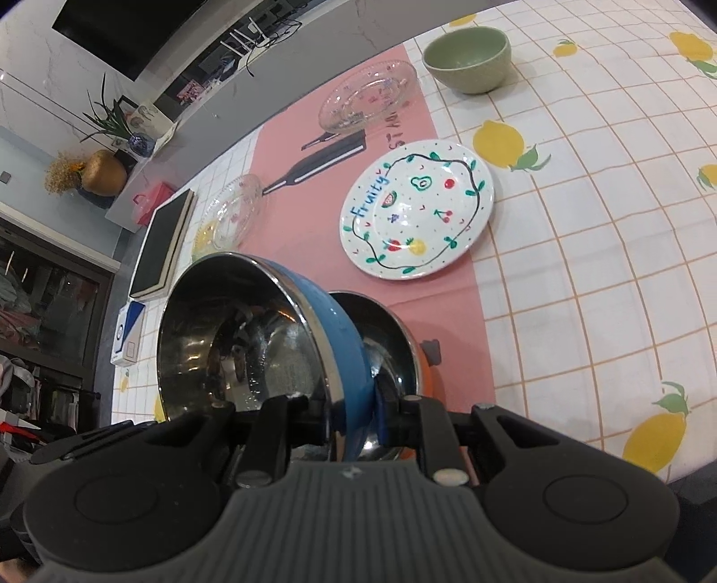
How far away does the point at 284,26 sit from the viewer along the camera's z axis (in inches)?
44.18

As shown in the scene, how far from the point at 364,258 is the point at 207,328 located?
0.530 feet

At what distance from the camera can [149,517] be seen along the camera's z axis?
0.040m

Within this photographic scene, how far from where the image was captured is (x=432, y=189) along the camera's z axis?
11.00 inches

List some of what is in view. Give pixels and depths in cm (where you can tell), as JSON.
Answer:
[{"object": "fruit plate", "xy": [417, 206], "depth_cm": 28.2}, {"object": "tilted blue bowl", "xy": [341, 341]}, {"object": "orange bowl", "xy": [426, 372]}, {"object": "desk", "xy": [583, 224], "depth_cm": 20.3}, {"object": "green bowl", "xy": [466, 58], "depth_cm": 29.2}]

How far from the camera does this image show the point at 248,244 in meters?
0.415

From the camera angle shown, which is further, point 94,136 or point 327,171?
point 94,136

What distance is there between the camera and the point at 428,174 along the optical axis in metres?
0.289

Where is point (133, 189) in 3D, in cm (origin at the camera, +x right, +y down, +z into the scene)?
(-142.2, -73.1, 174.2)

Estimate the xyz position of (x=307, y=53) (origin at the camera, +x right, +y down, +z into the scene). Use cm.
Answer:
(-20.2, -107.7, 115.2)

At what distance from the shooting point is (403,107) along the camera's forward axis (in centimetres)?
34.7

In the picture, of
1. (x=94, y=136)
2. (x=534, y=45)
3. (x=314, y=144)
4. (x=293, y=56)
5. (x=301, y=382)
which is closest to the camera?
(x=301, y=382)

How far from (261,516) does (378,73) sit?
1.660 feet

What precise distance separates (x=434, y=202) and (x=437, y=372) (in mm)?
142

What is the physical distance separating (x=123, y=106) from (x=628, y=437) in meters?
2.351

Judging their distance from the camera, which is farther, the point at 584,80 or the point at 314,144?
the point at 314,144

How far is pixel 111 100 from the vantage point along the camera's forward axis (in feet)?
4.334

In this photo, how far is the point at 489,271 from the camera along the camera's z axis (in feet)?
0.771
